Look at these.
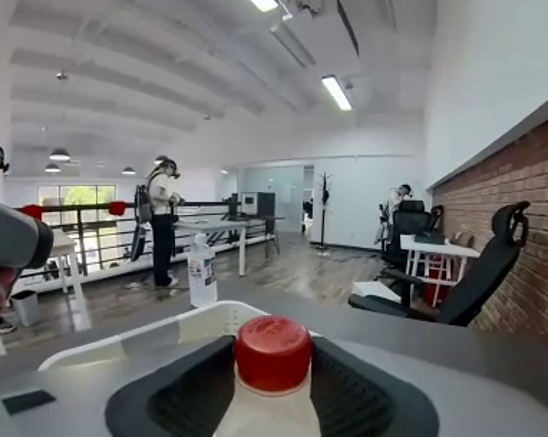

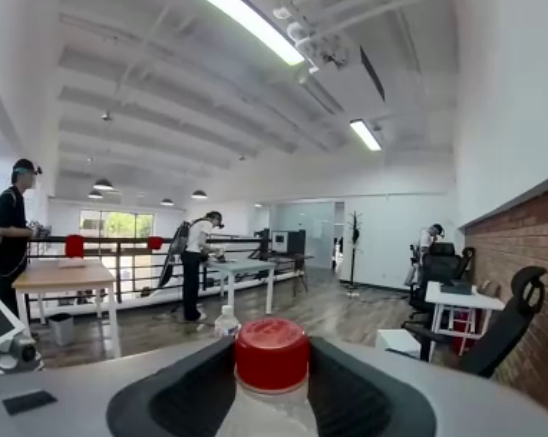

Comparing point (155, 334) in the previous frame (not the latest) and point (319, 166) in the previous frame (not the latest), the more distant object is point (319, 166) in the previous frame (not the latest).
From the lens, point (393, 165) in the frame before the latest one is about 13.9 ft away.
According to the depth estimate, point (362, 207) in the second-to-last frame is 15.3 ft from the camera.
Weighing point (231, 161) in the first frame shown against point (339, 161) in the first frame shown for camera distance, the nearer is point (339, 161) in the first frame shown.
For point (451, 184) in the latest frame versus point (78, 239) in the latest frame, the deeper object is point (451, 184) in the latest frame.
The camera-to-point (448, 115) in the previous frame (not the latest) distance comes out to 5.9 ft.
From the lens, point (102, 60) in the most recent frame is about 7.8 ft away.
